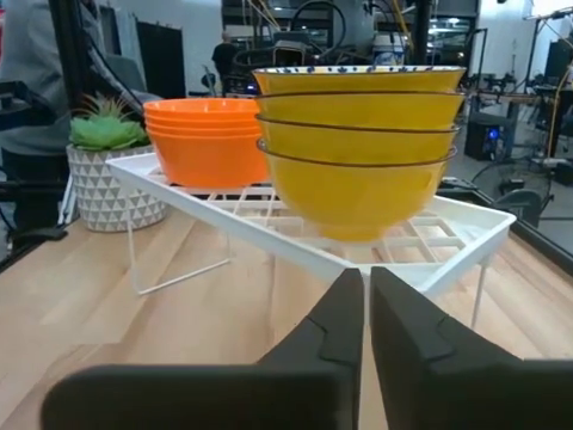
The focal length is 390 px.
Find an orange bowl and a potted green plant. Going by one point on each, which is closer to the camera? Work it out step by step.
Orange bowl: pixel (204, 161), depth ≈ 30.3 cm
Potted green plant: pixel (109, 136), depth ≈ 55.5 cm
Compare the depths: 30.3 < 55.5
Answer: orange bowl
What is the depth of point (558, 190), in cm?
396.2
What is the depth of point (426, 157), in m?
0.186
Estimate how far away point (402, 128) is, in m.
0.175
